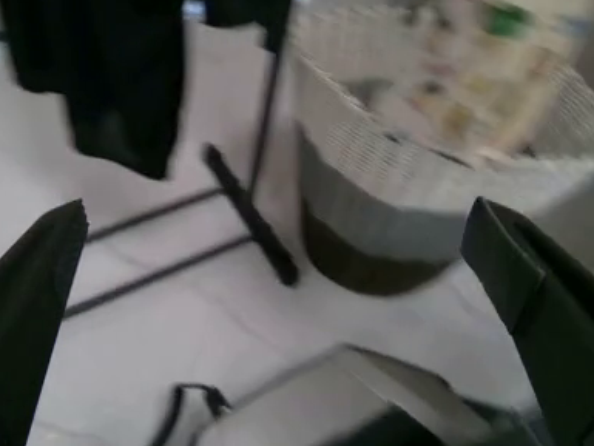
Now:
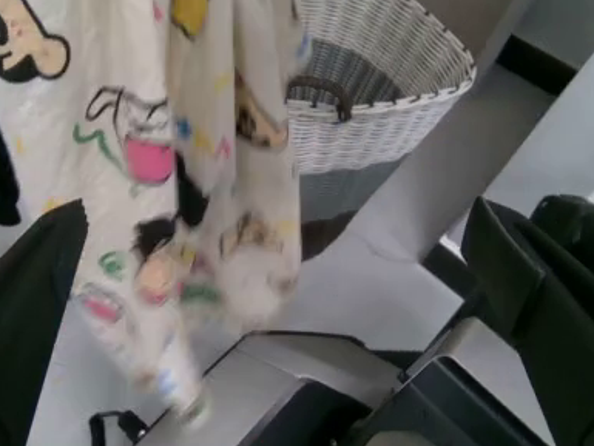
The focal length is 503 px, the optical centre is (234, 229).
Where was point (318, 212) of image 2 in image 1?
[425, 251]
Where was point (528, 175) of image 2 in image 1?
out of view
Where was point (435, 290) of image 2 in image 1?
hidden
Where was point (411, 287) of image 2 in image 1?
[497, 351]
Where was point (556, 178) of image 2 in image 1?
out of view
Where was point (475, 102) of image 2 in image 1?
out of view
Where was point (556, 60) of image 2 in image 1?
out of view
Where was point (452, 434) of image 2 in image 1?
out of view
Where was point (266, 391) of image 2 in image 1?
[350, 403]
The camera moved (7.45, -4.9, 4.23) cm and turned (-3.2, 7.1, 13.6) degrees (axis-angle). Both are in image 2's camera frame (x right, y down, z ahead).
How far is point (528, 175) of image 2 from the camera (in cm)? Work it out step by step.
Match in image 1: out of view, so can't triangulate
Estimated depth ≈ 78.1 cm
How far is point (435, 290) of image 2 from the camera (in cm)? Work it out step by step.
Match in image 1: hidden, so can't triangulate
Estimated depth ≈ 104.2 cm
